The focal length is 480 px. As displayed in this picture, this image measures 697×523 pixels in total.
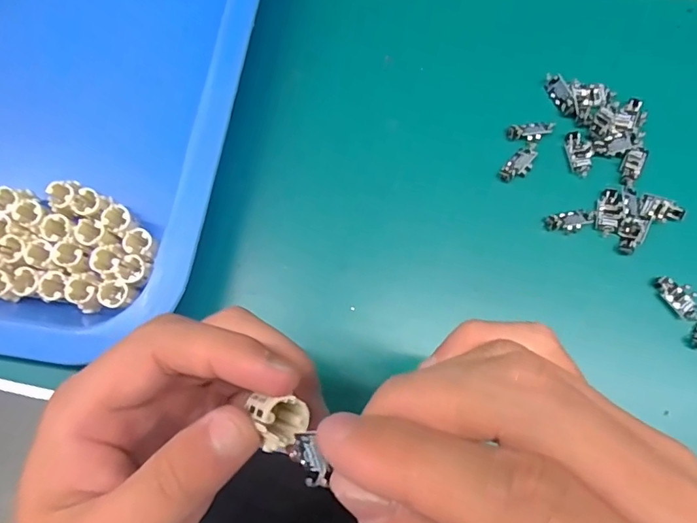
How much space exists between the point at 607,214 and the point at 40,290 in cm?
29.6

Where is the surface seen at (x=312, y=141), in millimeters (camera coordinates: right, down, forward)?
(-20, -68, 271)

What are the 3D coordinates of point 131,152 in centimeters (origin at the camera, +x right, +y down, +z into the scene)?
(-18.4, -9.3, 40.8)

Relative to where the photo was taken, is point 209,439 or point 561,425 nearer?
point 561,425

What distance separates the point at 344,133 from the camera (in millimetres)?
275

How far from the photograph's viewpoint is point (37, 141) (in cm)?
33.4

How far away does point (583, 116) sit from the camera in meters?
0.275

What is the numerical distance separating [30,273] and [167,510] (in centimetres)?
15.8

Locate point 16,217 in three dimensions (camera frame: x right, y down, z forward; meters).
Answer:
(-0.166, -0.022, 0.241)

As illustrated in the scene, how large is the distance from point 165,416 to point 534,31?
296 mm

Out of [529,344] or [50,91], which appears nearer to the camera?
[529,344]

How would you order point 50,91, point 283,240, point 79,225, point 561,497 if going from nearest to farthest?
point 561,497
point 79,225
point 283,240
point 50,91

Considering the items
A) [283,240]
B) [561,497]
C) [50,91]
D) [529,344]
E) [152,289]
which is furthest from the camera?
[50,91]

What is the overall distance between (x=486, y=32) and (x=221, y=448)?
279mm

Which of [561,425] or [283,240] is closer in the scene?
[561,425]

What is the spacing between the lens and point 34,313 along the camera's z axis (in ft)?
0.788

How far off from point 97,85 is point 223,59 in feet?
0.607

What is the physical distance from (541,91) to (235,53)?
17.7 cm

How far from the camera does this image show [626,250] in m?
0.259

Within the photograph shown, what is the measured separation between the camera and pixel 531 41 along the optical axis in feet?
0.972

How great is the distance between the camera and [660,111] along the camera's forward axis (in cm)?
29.1

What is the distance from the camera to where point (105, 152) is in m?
0.390

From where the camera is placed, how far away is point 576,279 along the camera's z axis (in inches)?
10.57
